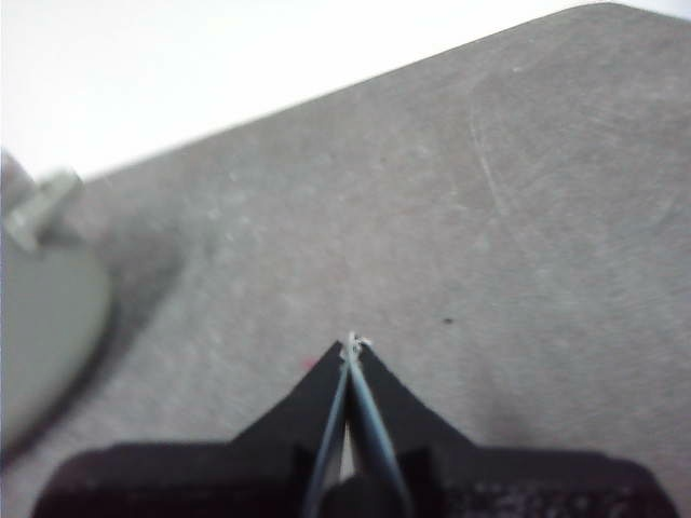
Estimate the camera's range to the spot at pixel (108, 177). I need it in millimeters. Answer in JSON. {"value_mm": 726}
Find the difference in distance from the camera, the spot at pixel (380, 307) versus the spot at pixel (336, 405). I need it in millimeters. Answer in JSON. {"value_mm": 230}
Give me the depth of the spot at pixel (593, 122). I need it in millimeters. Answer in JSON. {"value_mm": 428}
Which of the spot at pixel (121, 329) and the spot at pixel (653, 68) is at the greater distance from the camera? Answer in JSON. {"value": "spot at pixel (653, 68)"}
